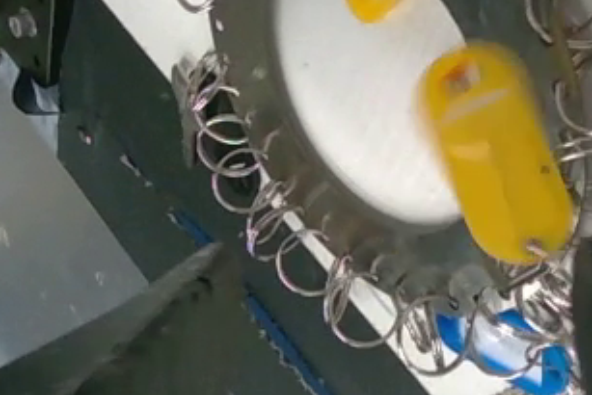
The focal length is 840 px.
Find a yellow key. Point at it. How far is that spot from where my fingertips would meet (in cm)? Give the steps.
Where the fingertips would meet: pixel (405, 257), depth ≈ 14.9 cm
Yellow key: pixel (481, 112), depth ≈ 18.4 cm
Ahead = object depth - fingertip depth = 18.4 - 14.9 = 3.5 cm
Right of the fingertips ≈ 1.6 cm
Down from the fingertips ≈ -2.8 cm
Total distance = √(ahead² + right² + down²) = √(3.5² + 1.6² + (-2.8)²) = 4.8 cm
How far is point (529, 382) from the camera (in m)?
0.230
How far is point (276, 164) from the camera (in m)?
0.277
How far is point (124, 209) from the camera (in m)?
0.385
